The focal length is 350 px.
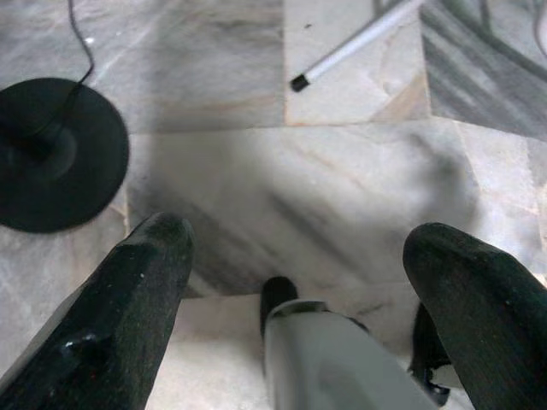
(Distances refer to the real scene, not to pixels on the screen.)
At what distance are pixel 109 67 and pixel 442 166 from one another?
27.00 inches

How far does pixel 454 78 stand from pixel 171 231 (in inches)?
31.07

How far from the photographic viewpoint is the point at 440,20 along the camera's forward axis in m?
0.734

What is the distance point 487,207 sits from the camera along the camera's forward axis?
688 millimetres

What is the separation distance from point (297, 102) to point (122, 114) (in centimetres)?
34.0

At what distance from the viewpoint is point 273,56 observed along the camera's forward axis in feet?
2.291

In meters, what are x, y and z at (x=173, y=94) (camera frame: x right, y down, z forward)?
(-0.206, -0.214, 0.681)

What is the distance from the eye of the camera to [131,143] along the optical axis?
2.181 feet

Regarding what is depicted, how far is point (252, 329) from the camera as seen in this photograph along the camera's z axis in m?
0.622

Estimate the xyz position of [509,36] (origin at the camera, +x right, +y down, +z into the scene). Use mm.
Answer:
(491, -356, 742)

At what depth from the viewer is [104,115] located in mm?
661

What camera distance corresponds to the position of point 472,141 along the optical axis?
703 mm

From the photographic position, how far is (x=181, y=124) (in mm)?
674

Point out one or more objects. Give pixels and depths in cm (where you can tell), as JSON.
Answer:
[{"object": "marble floor", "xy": [342, 170], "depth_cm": 67.7}, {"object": "fan", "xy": [50, 155]}]

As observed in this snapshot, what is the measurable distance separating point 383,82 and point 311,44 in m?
0.164
